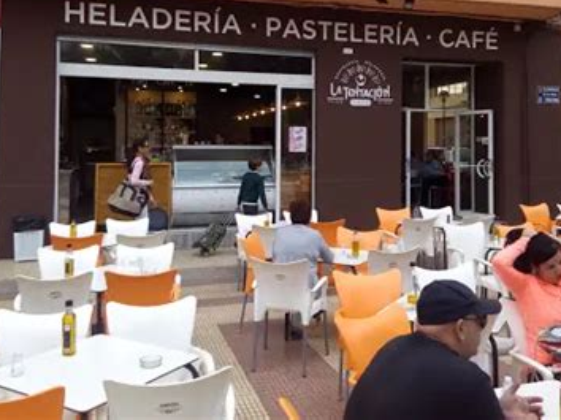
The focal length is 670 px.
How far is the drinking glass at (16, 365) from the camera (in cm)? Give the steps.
Opposite edges: (16, 352), (17, 377)
True size ≈ 12.2 cm
Size in pixels = √((17 − 16)² + (377 − 352)²) = 25 px
Distance = focal length × true size ÷ size in pixels = 670 × 12.2 ÷ 25 = 327.0 cm
